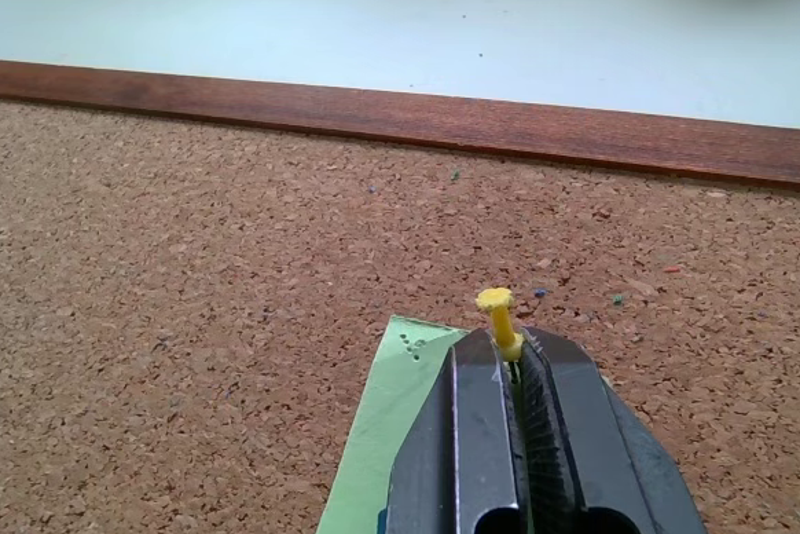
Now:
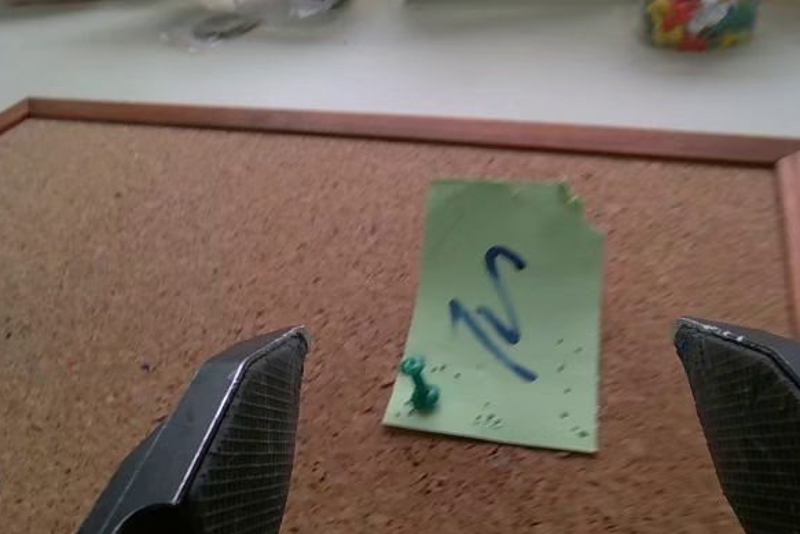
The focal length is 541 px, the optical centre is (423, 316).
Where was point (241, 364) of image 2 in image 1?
on the gripper
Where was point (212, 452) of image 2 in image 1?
on the gripper
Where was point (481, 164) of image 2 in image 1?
[440, 185]
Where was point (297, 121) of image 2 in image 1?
[184, 97]
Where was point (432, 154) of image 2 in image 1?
[367, 164]
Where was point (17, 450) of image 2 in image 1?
out of view
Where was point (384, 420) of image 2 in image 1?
out of view
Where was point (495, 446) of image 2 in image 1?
out of view
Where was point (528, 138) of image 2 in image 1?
[513, 136]
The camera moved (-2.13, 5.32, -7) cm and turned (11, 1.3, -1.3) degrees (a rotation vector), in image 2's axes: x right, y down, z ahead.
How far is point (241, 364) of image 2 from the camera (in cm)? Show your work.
Match in image 1: it moves with the camera, so can't triangulate
Depth ≈ 7.7 cm
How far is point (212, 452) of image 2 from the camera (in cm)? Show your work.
Match in image 1: it moves with the camera, so can't triangulate
Depth ≈ 6.4 cm
